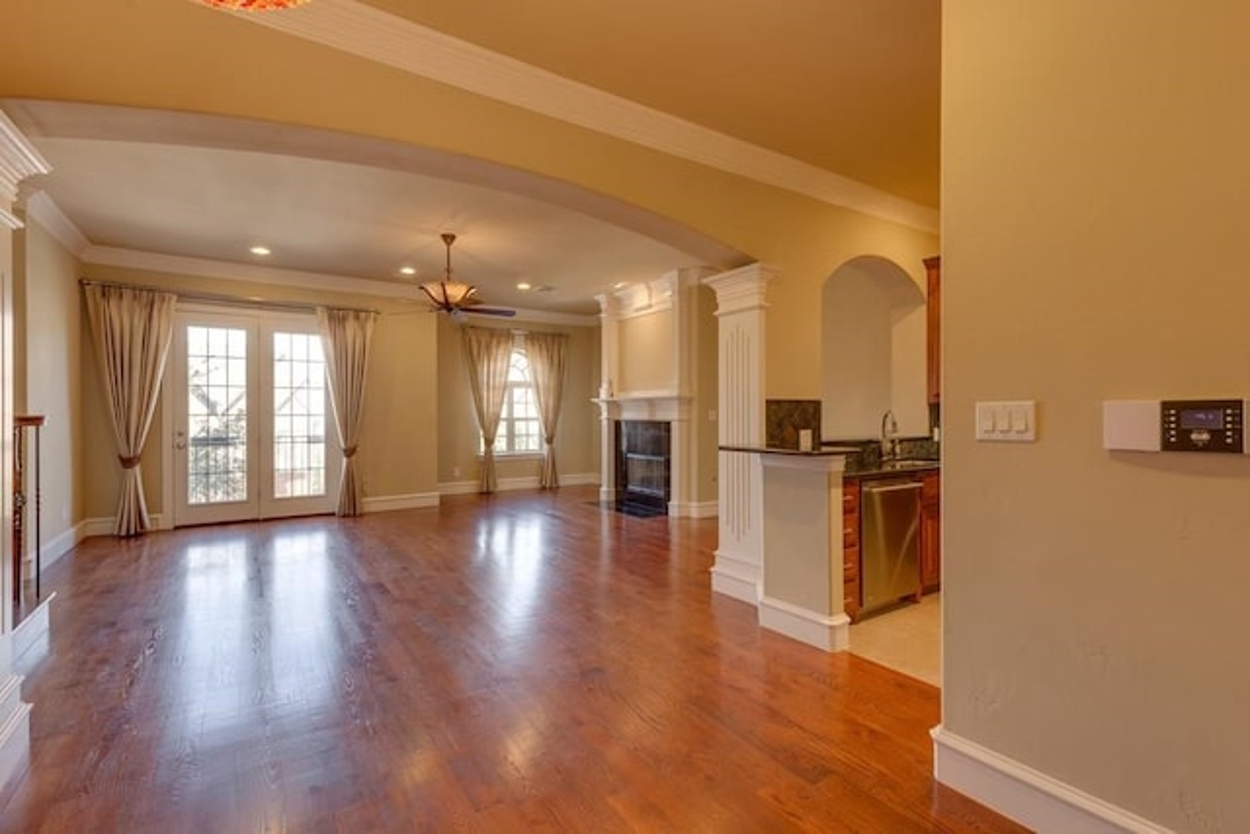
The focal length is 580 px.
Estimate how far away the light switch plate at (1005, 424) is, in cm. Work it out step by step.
Opposite edges: (974, 421), (1037, 421)
True size: about 19.8 cm
Size in the image = 1037 - 974 = 63 px
Depth = focal length * true size / size in the image = 580 * 19.8 / 63 = 182.3 cm
